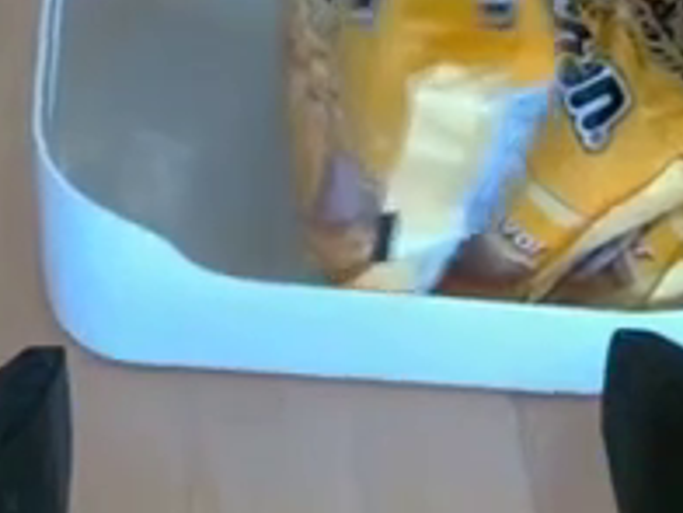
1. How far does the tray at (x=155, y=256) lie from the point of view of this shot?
The tray at (x=155, y=256) sits about 24.1cm away.
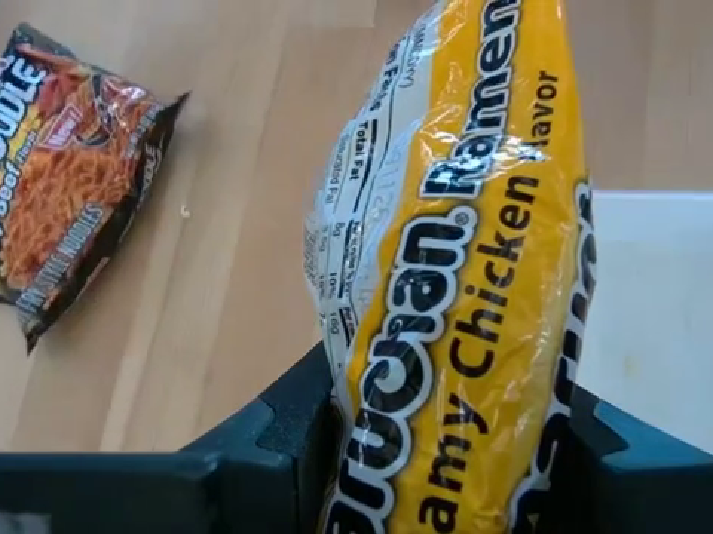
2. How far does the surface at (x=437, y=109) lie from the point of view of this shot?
The surface at (x=437, y=109) sits about 7.6cm away.
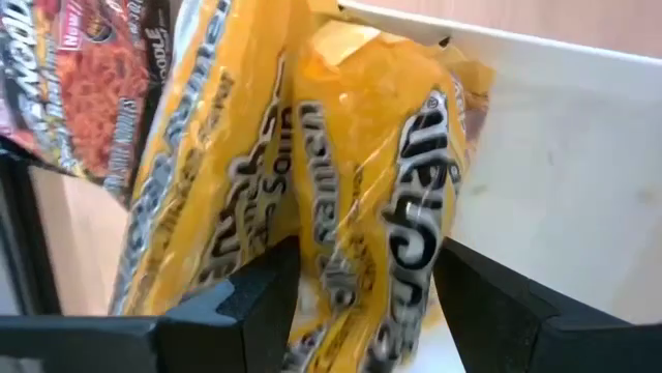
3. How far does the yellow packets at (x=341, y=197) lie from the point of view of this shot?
The yellow packets at (x=341, y=197) sits about 8.1cm away.
